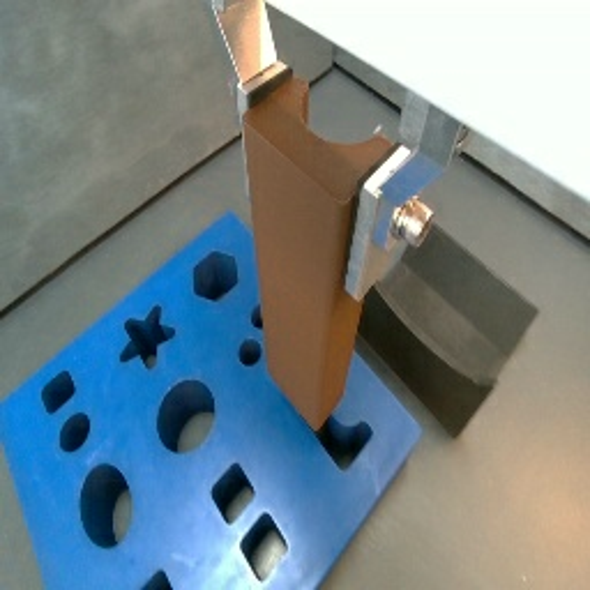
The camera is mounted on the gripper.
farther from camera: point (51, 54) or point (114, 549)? Point (51, 54).
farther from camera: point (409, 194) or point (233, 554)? Point (233, 554).
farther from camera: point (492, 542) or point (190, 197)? Point (190, 197).
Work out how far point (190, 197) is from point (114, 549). 299 mm.
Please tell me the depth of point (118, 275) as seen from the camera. 389 mm.
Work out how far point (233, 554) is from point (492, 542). 188 mm.
